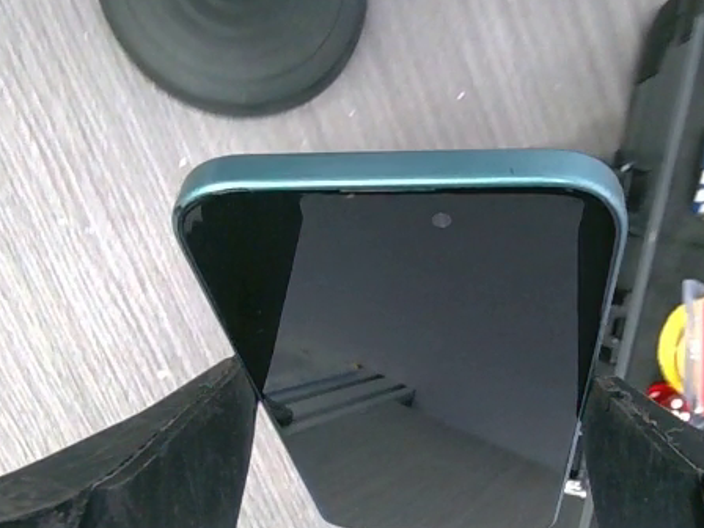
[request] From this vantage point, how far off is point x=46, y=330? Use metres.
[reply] Roughly 0.311 m.
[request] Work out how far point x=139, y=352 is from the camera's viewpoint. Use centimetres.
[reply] Roughly 31.6 cm.
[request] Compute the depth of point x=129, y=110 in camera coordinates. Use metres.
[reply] Roughly 0.310 m.
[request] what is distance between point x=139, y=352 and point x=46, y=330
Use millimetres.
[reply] Roughly 39 mm.
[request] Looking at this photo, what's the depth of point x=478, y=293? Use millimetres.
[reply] Roughly 114 mm.
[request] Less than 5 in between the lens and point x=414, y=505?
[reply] No.
